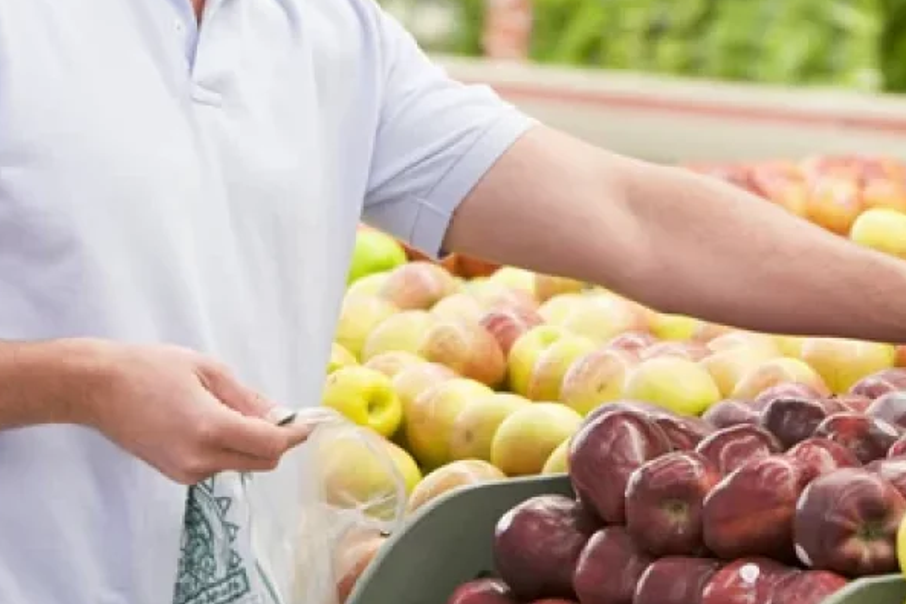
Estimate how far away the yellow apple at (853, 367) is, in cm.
305.1
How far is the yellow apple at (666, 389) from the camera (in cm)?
284.8
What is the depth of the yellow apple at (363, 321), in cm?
349.8
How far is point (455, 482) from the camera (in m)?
2.72
